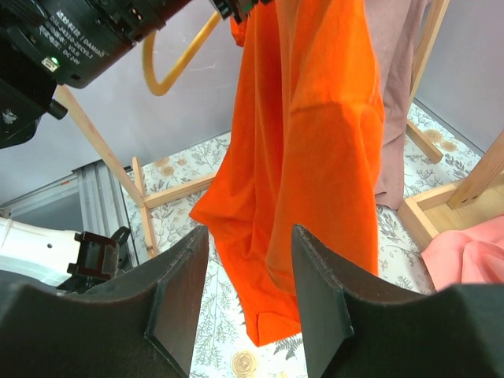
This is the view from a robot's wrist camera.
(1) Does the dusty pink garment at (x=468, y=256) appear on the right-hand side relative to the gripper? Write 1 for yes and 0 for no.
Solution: 1
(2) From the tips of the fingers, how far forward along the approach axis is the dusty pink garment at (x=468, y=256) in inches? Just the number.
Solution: 5.4
